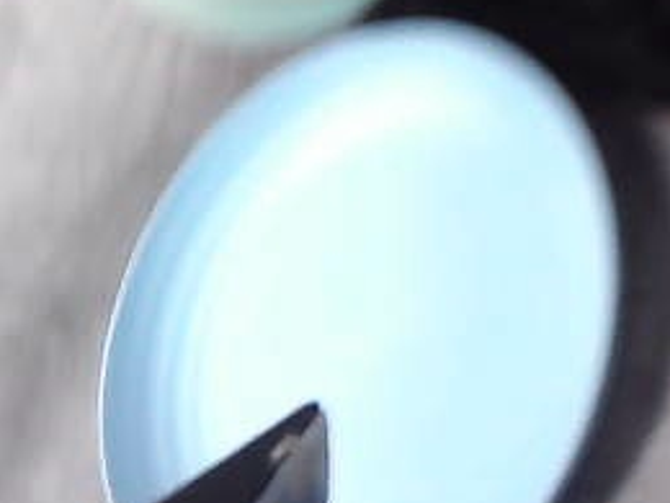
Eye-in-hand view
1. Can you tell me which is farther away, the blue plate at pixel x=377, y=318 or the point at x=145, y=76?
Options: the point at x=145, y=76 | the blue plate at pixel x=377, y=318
the point at x=145, y=76
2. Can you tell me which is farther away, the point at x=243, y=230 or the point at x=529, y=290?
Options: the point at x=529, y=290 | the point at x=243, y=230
the point at x=243, y=230
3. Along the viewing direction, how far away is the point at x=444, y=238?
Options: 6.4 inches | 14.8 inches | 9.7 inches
14.8 inches
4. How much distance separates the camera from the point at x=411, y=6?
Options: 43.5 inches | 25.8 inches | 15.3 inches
15.3 inches
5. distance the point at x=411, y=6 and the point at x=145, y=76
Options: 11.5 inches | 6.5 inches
6.5 inches
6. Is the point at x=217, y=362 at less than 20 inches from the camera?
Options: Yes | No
Yes
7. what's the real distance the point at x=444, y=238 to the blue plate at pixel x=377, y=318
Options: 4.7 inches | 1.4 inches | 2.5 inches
1.4 inches
